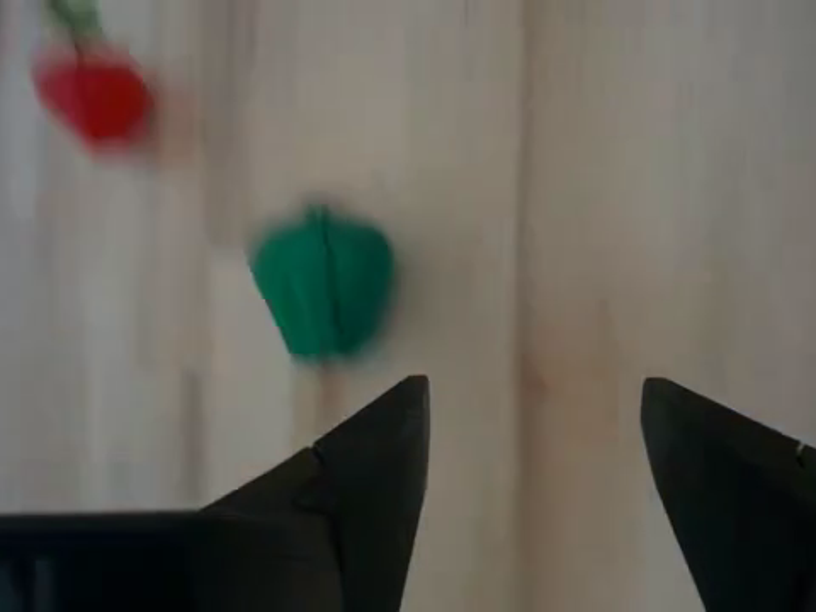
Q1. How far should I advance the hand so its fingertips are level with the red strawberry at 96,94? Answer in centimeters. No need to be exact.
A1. 14 cm

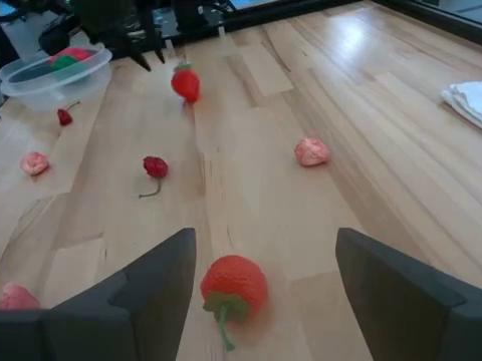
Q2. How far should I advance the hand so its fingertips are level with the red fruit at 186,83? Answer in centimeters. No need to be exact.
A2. 34 cm

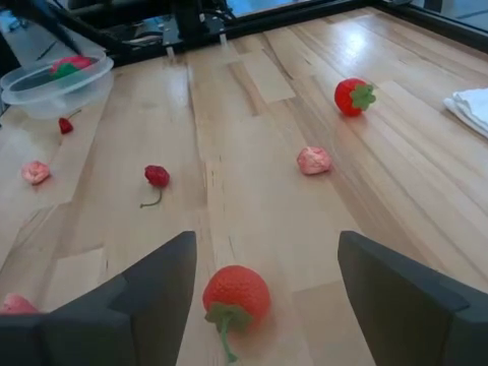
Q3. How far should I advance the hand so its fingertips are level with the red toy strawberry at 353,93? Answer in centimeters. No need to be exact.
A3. 26 cm

